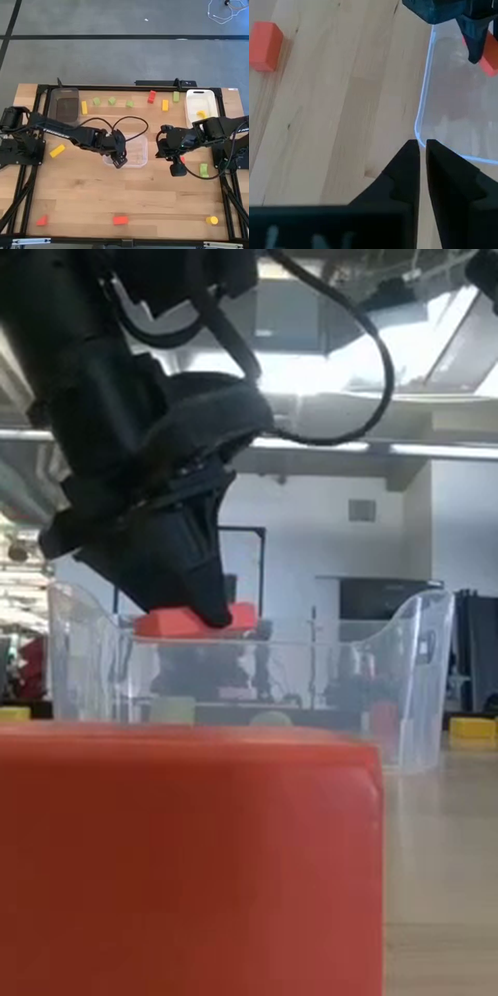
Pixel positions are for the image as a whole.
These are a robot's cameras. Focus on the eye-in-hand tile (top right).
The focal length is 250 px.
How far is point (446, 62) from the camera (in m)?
0.360
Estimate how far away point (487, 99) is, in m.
0.346
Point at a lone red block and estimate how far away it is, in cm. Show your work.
Location: (263, 46)
Edge pixels: (258, 71), (270, 21)
Size in pixels = √((270 − 258)² + (71 − 21)²) = 51 px
Physical size ≈ 7.1 cm
Distance from the camera = focal length × physical size ÷ size in pixels = 250 × 7.1 ÷ 51 = 34.8 cm
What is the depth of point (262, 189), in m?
0.310
